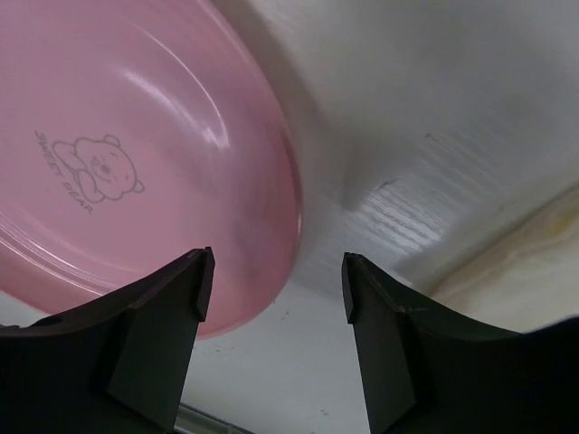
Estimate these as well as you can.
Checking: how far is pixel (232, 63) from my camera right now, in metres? About 0.136 m
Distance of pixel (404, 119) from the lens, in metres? About 0.138 m
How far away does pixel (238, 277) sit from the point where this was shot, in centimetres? About 18.7 cm
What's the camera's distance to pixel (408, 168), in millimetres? About 149 mm
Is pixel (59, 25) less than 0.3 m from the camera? Yes
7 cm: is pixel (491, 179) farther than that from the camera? Yes
